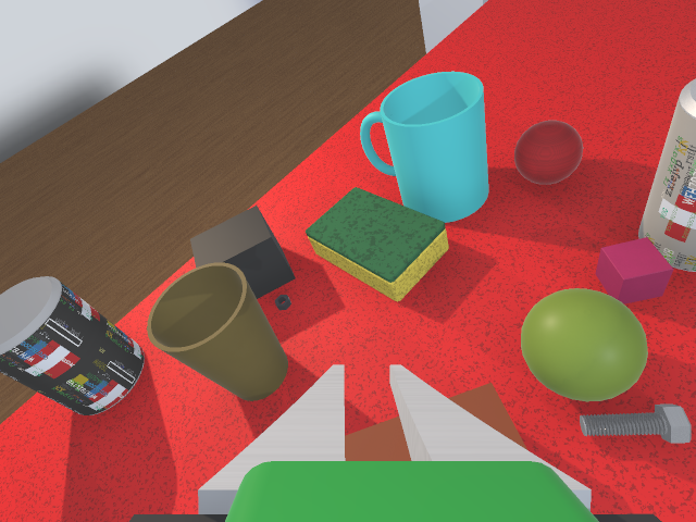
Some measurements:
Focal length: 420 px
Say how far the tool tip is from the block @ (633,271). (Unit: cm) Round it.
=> approx. 22 centimetres
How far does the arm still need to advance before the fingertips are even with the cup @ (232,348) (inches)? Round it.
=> approx. 4 inches
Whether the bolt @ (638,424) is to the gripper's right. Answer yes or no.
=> yes
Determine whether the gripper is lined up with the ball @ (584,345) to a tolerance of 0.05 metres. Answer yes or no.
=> no
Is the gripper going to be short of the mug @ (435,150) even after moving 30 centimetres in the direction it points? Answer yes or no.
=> no
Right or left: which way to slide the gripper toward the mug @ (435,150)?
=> right
